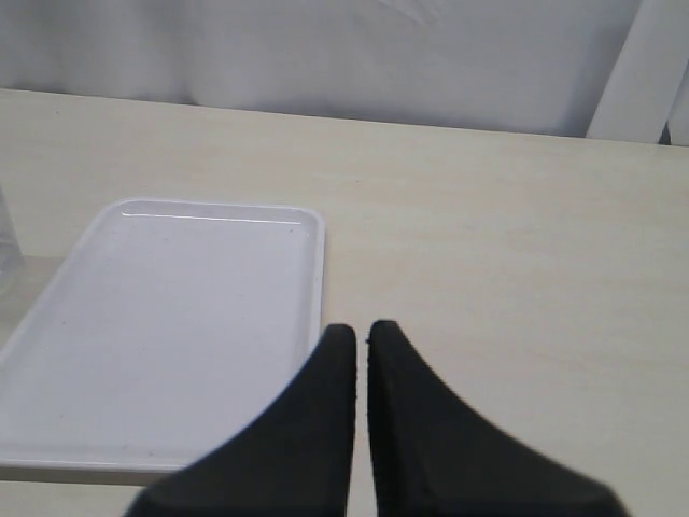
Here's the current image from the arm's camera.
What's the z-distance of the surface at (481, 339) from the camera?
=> Maybe 15.6 inches.
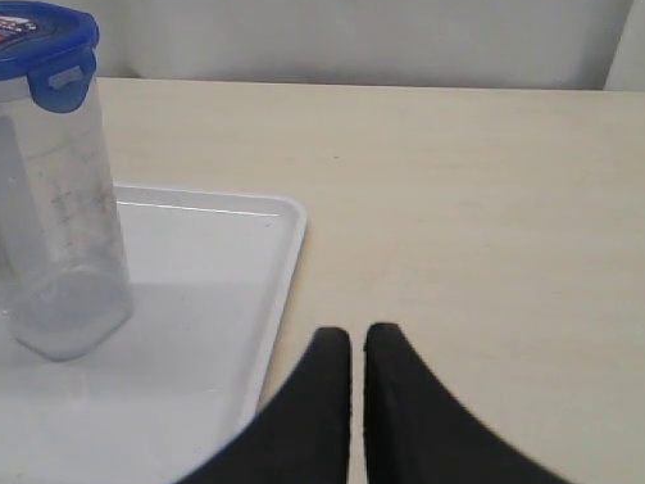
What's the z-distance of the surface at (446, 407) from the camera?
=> Maybe 3.3 inches.
